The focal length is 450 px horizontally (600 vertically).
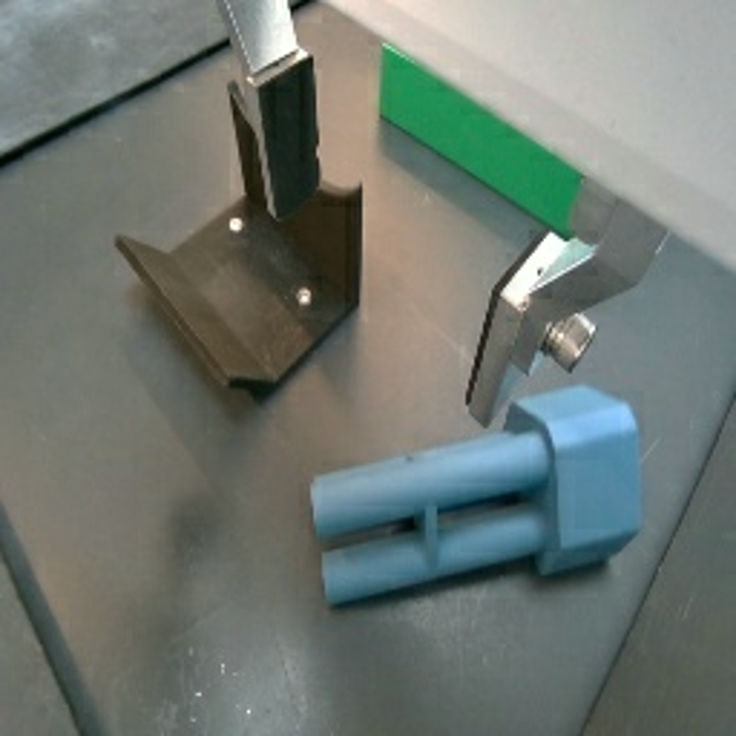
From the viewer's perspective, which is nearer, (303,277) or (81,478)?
(81,478)

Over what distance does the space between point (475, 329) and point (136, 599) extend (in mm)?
233

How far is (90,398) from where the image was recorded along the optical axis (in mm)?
275

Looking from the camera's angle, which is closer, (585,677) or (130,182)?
(585,677)

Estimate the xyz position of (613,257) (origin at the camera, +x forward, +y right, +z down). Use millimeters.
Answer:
(87, 50, -16)

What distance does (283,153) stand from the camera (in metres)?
0.153

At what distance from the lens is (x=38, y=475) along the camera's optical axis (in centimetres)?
25.1

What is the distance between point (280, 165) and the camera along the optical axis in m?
0.155

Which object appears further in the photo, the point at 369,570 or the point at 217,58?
the point at 217,58

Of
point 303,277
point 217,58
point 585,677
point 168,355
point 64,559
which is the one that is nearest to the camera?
point 585,677

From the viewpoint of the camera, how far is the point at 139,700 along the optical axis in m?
0.204

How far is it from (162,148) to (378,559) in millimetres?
328

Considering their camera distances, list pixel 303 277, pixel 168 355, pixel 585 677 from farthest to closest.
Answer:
pixel 303 277
pixel 168 355
pixel 585 677

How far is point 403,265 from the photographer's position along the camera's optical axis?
32.9 centimetres

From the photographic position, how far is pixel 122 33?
41.1 cm

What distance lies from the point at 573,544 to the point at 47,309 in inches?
13.44

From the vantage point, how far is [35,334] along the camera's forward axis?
29.5 centimetres

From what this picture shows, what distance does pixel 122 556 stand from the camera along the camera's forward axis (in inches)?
9.15

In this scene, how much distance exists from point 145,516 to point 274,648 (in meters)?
0.090

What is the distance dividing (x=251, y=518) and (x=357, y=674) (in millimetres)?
81

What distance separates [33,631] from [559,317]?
9.70 inches

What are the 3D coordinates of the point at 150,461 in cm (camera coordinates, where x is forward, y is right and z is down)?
(25.6, -12.0, 4.0)

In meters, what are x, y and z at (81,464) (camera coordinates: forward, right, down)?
(0.255, -0.159, 0.041)
